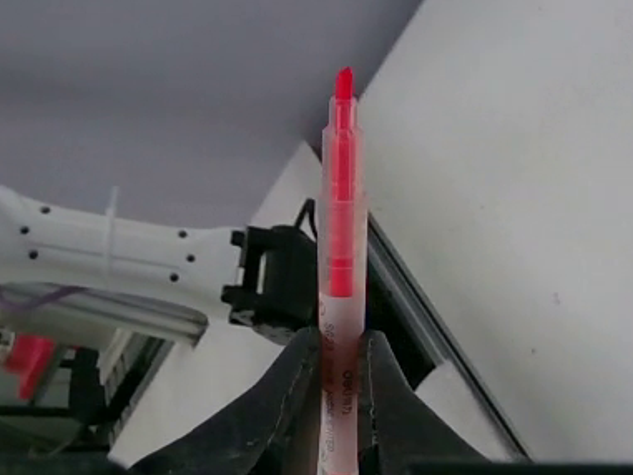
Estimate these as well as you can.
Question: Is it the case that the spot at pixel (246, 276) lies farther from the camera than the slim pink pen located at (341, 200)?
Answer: yes

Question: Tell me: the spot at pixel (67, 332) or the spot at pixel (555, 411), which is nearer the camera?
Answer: the spot at pixel (555, 411)

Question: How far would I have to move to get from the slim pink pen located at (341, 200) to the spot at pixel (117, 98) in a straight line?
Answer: 64.7 centimetres

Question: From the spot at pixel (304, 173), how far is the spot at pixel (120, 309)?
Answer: 27.9 centimetres

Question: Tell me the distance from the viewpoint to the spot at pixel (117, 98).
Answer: 72.6 centimetres

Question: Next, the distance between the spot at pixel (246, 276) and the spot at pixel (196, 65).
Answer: 31.9 centimetres

